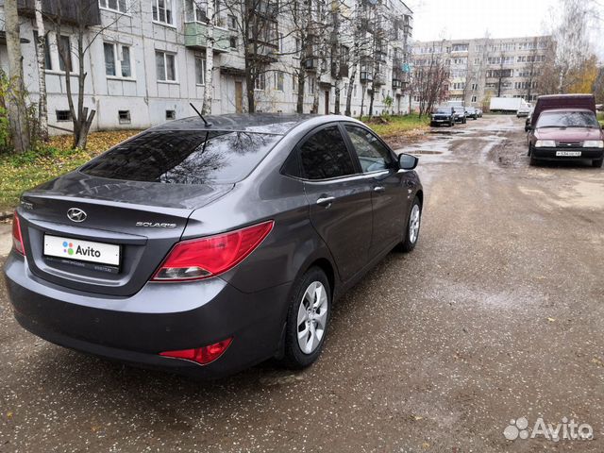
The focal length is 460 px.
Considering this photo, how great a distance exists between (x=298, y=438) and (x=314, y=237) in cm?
116

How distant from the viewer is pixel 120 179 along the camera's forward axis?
2.79 metres

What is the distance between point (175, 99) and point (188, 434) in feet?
79.2

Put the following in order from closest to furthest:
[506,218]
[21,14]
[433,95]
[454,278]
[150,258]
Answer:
[150,258], [454,278], [506,218], [21,14], [433,95]

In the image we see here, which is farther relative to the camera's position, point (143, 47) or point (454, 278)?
point (143, 47)

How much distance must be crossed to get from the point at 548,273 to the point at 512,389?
2428 mm

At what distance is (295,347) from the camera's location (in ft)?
9.24

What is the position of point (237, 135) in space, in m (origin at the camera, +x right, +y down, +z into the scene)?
(-0.45, -0.64, 3.23)

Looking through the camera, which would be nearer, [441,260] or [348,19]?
[441,260]

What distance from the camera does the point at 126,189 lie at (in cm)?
256

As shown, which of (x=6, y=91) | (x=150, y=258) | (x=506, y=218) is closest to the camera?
(x=150, y=258)

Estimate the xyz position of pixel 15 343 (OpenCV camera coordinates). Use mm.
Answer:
(-2080, 846, 3352)

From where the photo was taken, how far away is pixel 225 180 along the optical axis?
2674 mm

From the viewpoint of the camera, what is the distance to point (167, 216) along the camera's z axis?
7.41ft

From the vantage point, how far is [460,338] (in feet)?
11.3

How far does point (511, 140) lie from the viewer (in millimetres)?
23984

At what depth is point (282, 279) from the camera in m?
2.58

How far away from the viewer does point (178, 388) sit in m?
2.83

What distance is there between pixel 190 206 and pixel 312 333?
1258 mm

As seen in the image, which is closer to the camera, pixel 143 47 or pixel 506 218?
pixel 506 218

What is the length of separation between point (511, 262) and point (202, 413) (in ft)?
12.8

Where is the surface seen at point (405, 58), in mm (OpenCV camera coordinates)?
(12692, -20689, 56688)

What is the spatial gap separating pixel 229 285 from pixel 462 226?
523 centimetres
